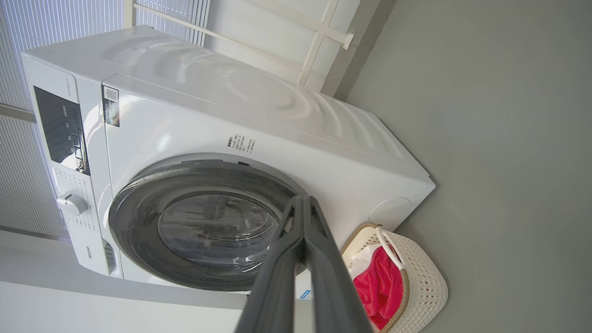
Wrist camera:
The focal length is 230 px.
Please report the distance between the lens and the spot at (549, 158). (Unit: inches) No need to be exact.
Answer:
Roughly 15 inches.
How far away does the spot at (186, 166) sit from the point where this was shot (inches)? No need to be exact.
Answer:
Roughly 16 inches.
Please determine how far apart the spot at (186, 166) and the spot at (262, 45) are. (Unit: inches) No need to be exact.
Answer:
Roughly 43 inches.
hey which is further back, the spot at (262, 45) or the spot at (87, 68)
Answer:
The spot at (262, 45).
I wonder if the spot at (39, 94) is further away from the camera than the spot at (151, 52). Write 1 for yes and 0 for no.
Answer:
0
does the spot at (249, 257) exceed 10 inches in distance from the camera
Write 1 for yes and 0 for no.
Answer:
1
